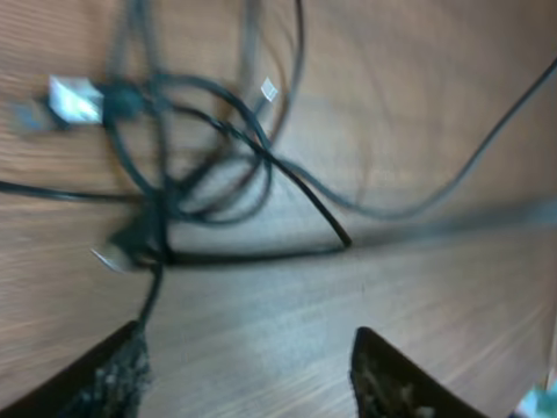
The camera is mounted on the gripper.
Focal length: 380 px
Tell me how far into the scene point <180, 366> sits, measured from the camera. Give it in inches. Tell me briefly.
The range from the camera to point <180, 366> is 7.7 in.
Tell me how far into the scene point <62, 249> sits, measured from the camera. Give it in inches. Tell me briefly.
The range from the camera to point <62, 249> is 5.9 in.
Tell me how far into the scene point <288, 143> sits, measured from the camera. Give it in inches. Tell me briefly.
The range from the camera to point <288, 143> is 8.9 in.
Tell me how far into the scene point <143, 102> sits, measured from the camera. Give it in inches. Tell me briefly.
The range from the camera to point <143, 102> is 6.5 in.
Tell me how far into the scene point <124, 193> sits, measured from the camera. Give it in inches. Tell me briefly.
The range from the camera to point <124, 193> is 6.5 in.
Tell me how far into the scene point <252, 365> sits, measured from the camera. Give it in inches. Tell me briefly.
The range from the camera to point <252, 365> is 9.1 in.
